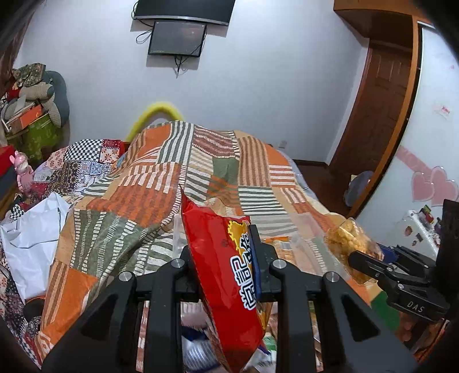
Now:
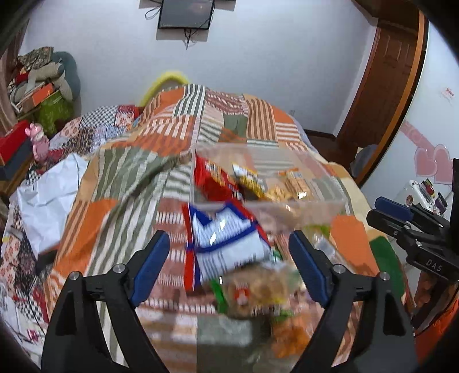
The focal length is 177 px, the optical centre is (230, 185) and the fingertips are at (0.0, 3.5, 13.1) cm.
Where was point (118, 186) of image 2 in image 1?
[95, 262]
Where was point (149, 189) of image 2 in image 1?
[129, 266]
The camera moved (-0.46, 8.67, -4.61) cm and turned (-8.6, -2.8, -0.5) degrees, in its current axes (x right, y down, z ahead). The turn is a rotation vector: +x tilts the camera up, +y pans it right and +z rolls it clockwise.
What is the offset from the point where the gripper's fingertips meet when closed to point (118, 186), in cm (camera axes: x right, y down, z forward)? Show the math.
In image 1: (95, 262)
Lens distortion: too large to triangulate
Estimated depth ≈ 27.3 cm
Right of the camera ≈ -20.1 cm
Down from the camera ≈ 0.3 cm
Offset = (right, down, depth) − fingertips = (-20.1, 0.3, 27.3) − (0.0, 3.5, 13.1) = (-20.1, -3.2, 14.2) cm
Would the fingertips close on that exact spot? no
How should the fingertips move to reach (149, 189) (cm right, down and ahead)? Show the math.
In image 1: (129, 266)
Lens distortion: too large to triangulate
Estimated depth ≈ 30.1 cm
Right of the camera ≈ -14.9 cm
Down from the camera ≈ 0.8 cm
Offset = (right, down, depth) − fingertips = (-14.9, 0.8, 30.1) − (0.0, 3.5, 13.1) = (-14.9, -2.7, 17.0) cm
Would the fingertips close on that exact spot? no
